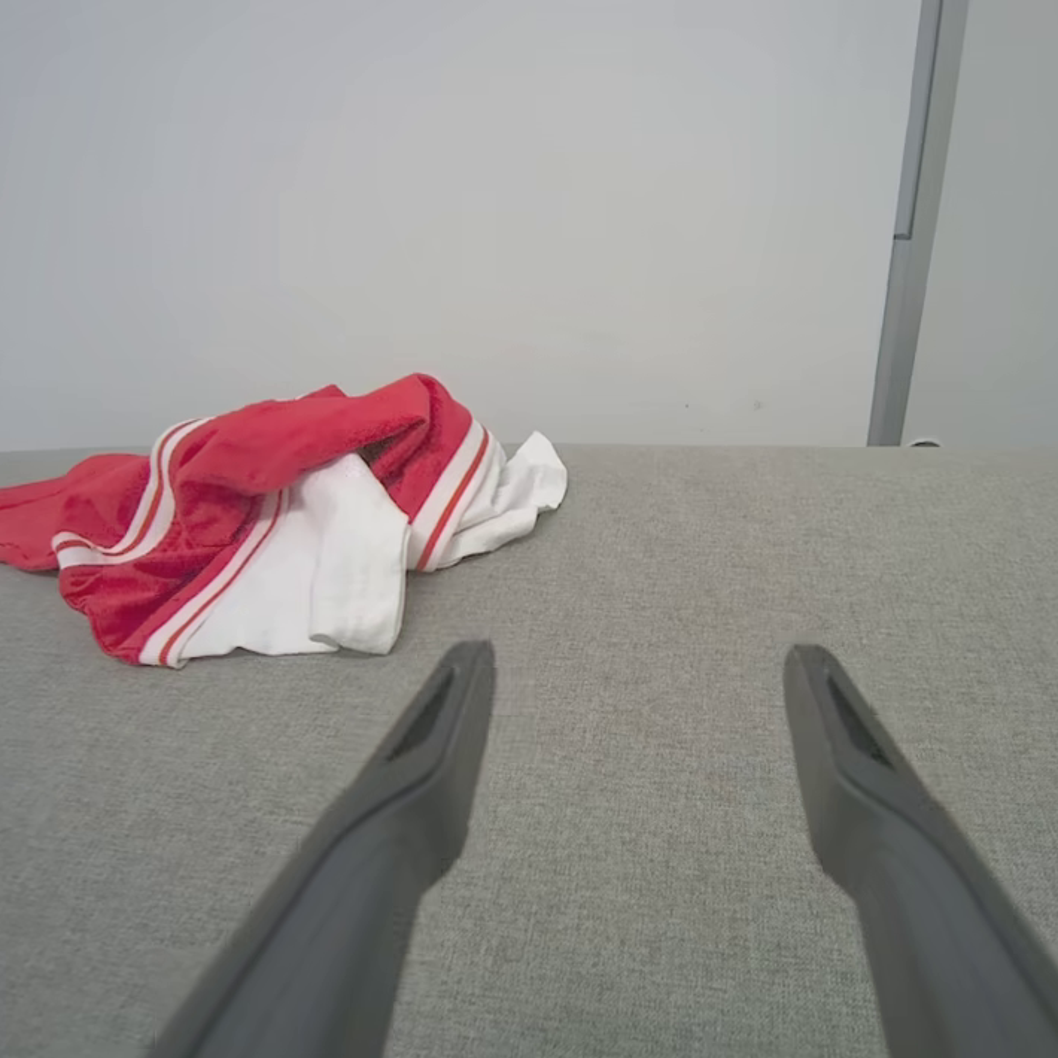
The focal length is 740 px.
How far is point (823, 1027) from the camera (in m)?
0.181
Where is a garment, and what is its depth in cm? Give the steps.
Location: (237, 541)
Edge pixels: (59, 586), (565, 472)
Span in pixels = √((565 − 59)² + (586 − 472)²) = 519 px
Actual span ≈ 23.4 cm
Depth = focal length × actual span / span in pixels = 740 × 23.4 / 519 = 33.4 cm
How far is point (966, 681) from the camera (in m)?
0.273
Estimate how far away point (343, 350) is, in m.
0.687
